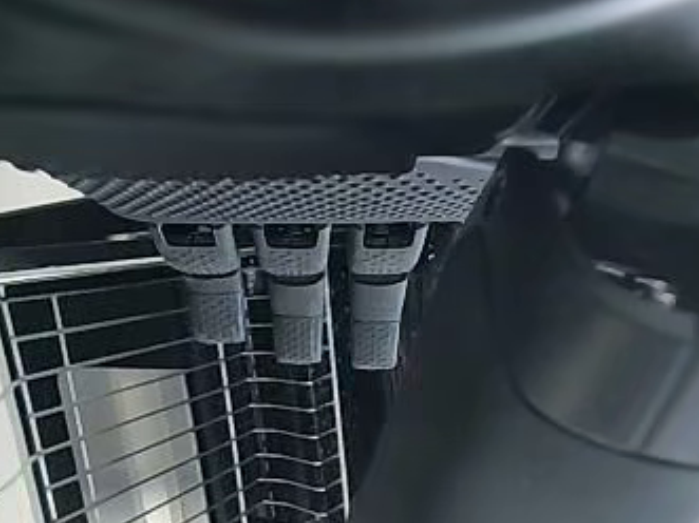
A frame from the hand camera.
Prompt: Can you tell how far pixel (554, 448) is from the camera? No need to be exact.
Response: Around 56 millimeters.

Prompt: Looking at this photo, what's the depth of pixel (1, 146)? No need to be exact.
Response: Close to 64 millimeters.

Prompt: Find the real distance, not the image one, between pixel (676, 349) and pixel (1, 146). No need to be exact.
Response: Around 64 millimeters.

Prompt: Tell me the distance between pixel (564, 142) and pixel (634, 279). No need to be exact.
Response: That's roughly 14 millimeters.

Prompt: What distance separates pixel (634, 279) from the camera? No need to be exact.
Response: The depth is 53 millimeters.

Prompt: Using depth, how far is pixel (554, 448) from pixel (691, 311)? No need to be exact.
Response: It's about 16 millimeters.

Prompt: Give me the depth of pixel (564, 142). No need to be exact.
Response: I'd say 59 millimeters.

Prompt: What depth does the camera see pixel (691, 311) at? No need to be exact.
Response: 51 millimeters or so.

